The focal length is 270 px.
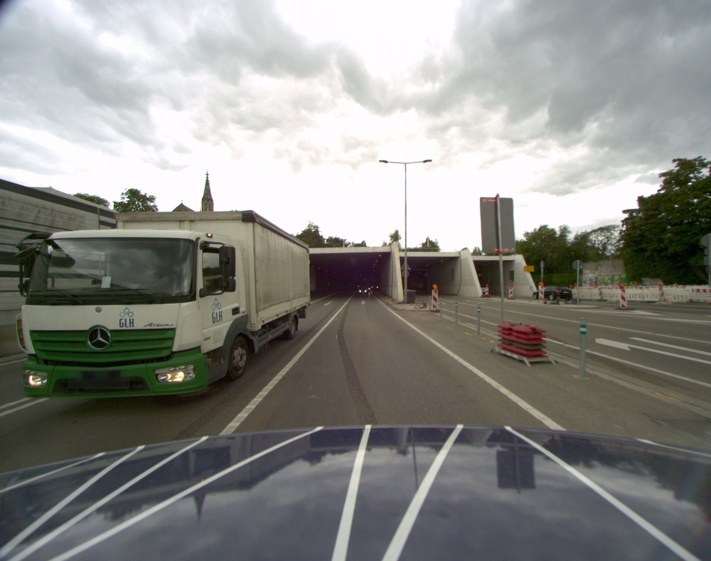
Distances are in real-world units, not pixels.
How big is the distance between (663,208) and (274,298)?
101ft

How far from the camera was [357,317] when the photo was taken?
14682 millimetres

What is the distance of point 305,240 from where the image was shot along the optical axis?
7095cm

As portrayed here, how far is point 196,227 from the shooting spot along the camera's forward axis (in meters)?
5.26

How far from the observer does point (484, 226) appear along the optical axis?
5.85m

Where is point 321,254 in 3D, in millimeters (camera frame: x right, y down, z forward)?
(-4002, -3080, 32788)

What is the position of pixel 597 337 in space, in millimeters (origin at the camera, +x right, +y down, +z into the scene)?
(7265, 1709, 7736)

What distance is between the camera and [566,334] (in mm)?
8260

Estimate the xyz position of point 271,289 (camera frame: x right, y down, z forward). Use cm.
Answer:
(-186, 22, 618)

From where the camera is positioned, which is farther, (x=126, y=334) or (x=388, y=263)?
(x=388, y=263)

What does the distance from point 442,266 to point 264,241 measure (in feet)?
138

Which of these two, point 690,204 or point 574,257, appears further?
point 574,257

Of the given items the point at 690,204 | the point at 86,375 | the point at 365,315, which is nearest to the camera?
the point at 86,375

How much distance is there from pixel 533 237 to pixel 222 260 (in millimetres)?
54343

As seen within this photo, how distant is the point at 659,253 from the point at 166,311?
118 ft

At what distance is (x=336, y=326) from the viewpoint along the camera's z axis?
11617mm

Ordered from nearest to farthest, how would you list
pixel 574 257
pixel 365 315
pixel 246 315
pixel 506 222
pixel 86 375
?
1. pixel 86 375
2. pixel 246 315
3. pixel 506 222
4. pixel 365 315
5. pixel 574 257

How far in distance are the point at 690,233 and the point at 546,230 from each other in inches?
1044

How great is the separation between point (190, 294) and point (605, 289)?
36040 millimetres

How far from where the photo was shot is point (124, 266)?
5.08 m

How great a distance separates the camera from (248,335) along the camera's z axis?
5.28 metres

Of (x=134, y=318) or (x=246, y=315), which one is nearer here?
(x=134, y=318)

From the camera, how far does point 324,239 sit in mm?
79324
